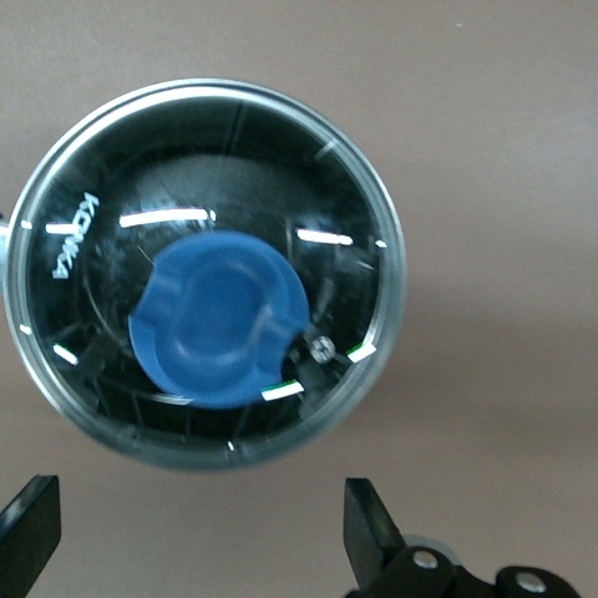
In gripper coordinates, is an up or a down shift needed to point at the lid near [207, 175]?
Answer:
Up.
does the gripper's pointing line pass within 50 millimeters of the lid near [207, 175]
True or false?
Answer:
False.
